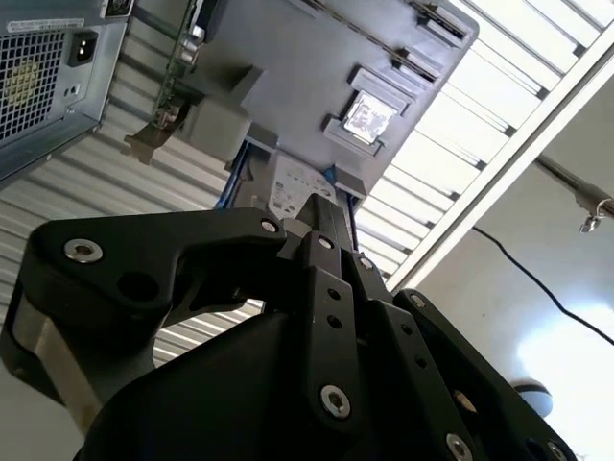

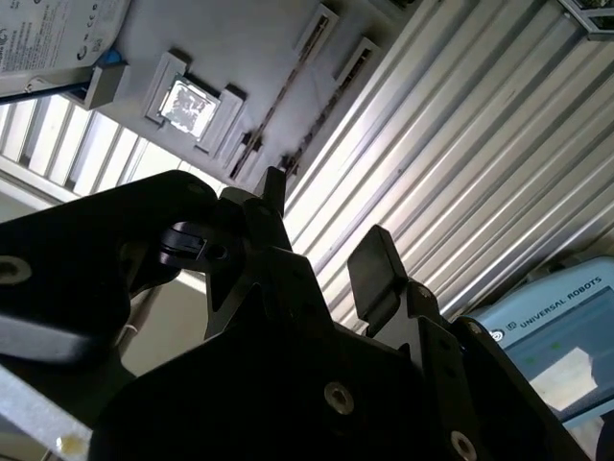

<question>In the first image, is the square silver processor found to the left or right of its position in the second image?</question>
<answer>Right</answer>
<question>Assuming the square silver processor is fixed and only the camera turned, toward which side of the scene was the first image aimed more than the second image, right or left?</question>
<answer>Left</answer>
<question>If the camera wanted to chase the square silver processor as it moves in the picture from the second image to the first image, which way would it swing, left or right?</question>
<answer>Right</answer>
